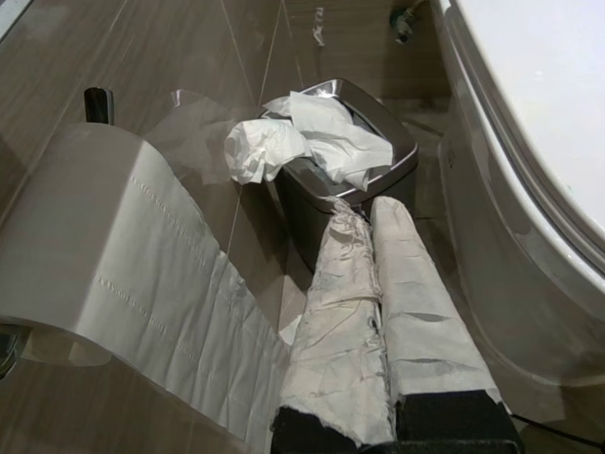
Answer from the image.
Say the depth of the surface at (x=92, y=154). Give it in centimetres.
Somewhere near 22.5 cm.
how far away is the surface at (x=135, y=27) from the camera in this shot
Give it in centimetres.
The camera is 39.9 cm from the surface at (x=135, y=27).
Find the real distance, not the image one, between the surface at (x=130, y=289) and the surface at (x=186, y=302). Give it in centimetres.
Around 5.6 cm, point to point.
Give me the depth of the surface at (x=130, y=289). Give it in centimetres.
Approximately 21.8 cm.
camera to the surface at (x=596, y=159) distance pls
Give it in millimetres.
Somewhere near 374 mm.
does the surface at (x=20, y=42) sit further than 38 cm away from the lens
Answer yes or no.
No
